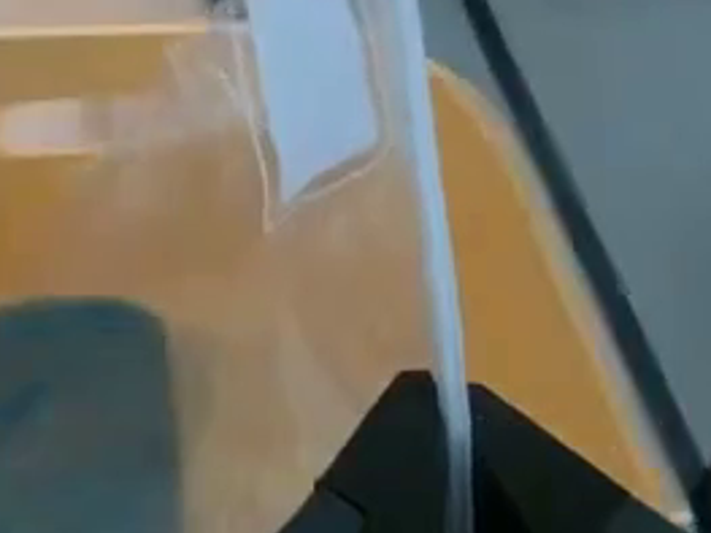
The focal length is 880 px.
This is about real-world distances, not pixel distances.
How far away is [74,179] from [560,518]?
18.8 cm

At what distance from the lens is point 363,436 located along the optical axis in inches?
3.41

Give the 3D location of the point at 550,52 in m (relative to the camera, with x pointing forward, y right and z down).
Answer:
(1.806, 0.405, -0.443)

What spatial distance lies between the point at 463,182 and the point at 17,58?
0.118 m

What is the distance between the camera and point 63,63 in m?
0.210

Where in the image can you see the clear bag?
(455,426)

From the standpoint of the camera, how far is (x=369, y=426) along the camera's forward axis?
9.0 centimetres

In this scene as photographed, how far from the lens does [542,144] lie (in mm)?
1683

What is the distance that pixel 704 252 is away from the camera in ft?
5.625

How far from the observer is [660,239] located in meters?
1.690

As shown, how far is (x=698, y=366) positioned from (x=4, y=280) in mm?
1532

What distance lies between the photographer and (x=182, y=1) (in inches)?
14.48

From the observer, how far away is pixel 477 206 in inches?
9.43

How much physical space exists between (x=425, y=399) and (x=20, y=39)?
0.149 metres

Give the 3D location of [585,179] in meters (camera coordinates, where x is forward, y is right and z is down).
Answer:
(1.685, 0.445, -0.167)
